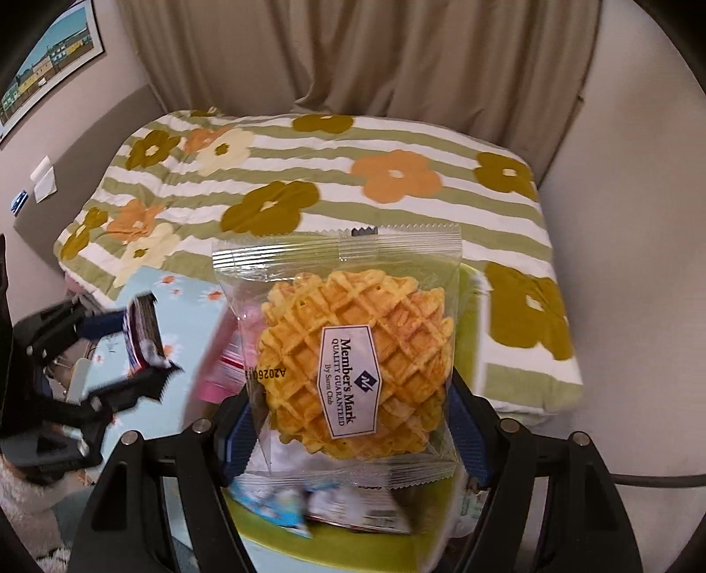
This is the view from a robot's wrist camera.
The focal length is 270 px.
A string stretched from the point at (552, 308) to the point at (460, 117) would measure 38.4 inches.
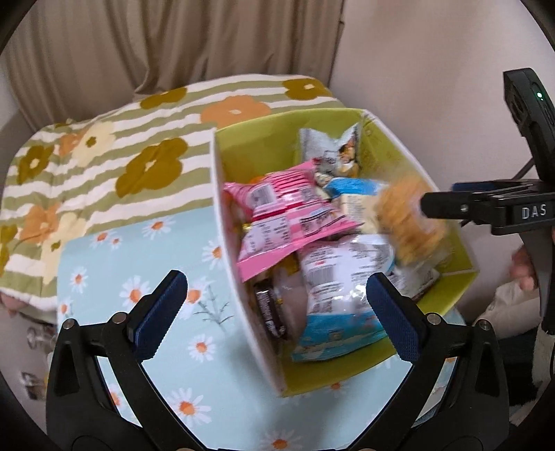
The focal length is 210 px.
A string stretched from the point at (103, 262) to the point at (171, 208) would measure 11.5 inches.
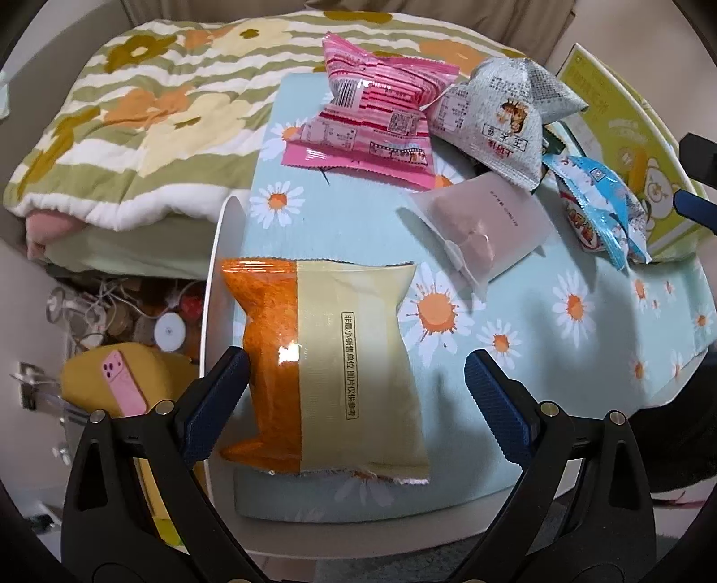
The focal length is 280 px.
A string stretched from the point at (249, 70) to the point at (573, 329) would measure 33.1 inches.
